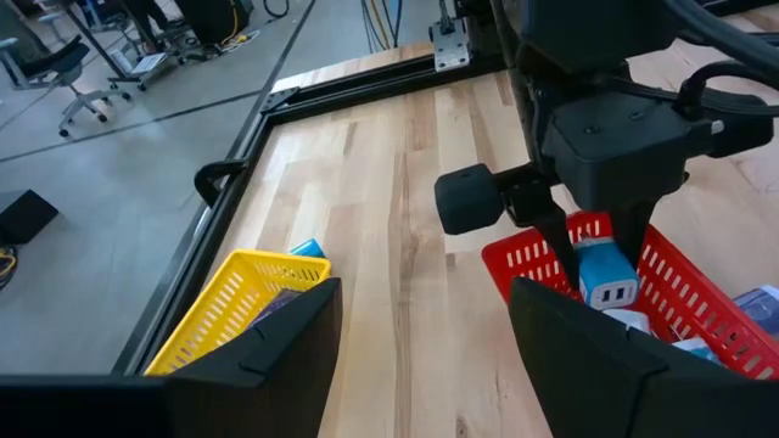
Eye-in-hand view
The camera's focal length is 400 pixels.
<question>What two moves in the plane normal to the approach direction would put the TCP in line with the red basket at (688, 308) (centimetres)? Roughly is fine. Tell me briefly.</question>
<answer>Jog 17 cm right and 7 cm down.</answer>
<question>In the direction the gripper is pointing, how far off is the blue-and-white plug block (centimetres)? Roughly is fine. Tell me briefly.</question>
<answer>Roughly 13 cm ahead of the tips.</answer>
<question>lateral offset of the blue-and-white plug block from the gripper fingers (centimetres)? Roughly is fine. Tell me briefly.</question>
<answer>Just about 12 cm right.</answer>
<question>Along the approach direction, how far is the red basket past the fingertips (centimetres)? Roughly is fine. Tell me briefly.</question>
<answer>11 cm along the approach axis.</answer>
